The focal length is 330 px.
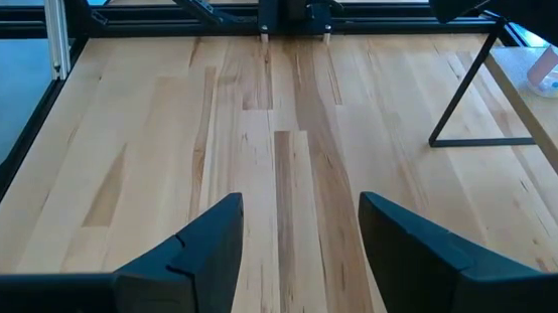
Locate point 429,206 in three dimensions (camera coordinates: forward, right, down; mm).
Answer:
(380, 174, 58)

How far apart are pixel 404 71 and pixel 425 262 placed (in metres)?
0.509

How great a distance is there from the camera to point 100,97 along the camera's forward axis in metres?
0.474

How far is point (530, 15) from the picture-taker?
0.234 meters

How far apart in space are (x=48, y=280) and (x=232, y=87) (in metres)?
0.476

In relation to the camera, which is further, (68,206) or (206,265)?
(68,206)

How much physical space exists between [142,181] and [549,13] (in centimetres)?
41.2

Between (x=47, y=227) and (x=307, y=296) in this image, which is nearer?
(x=307, y=296)

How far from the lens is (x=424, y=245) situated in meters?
0.070

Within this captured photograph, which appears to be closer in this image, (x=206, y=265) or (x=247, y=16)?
(x=206, y=265)

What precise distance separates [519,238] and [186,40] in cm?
55.3

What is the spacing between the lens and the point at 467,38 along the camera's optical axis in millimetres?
581

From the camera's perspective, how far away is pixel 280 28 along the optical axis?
1.812 feet

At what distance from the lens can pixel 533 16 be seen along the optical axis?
0.768 feet

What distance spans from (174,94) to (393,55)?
362 mm

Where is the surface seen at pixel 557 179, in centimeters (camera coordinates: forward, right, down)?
(40.5, 34.5, 2.9)

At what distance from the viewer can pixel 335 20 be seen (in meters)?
0.577

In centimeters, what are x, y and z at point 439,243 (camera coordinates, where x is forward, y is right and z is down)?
(7.1, 3.5, 1.9)

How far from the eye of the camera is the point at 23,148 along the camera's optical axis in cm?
41.3

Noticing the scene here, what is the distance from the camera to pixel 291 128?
0.446m

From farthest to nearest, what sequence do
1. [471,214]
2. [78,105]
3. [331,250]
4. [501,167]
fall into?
1. [78,105]
2. [501,167]
3. [471,214]
4. [331,250]

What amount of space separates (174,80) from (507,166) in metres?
0.477

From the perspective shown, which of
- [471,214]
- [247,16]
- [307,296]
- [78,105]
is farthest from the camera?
[247,16]
